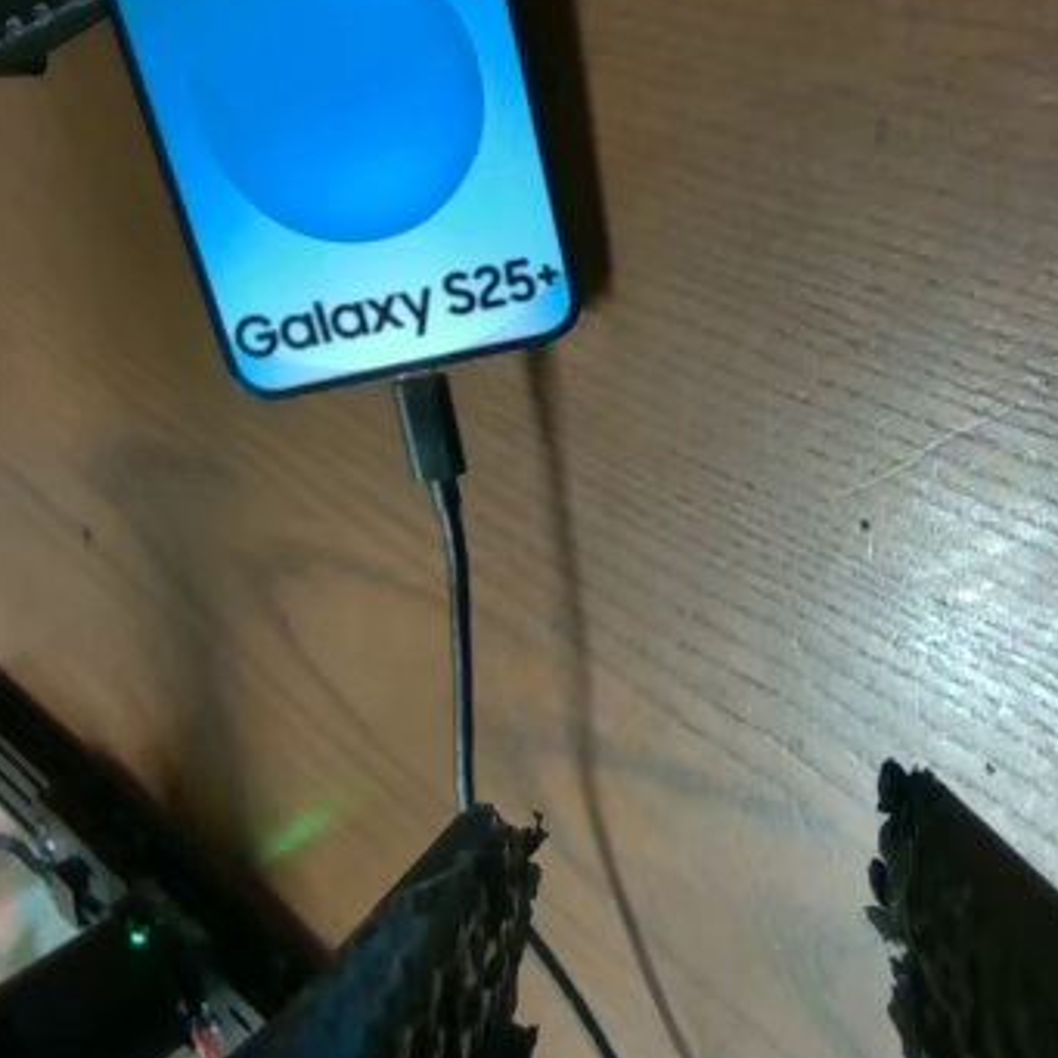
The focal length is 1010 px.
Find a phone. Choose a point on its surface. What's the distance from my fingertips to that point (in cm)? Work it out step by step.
Where the fingertips would meet: at (664, 880), depth ≈ 9.5 cm
Phone: at (327, 66), depth ≈ 18.7 cm
Ahead = object depth - fingertip depth = 18.7 - 9.5 = 9.2 cm
Right of the fingertips ≈ -6.3 cm
Down from the fingertips ≈ -11.8 cm
Total distance = √(ahead² + right² + down²) = √(9.2² + (-6.3)² + (-11.8)²) = 16.2 cm
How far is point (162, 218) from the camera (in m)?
0.304
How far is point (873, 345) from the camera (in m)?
0.184
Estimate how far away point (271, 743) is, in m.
0.366
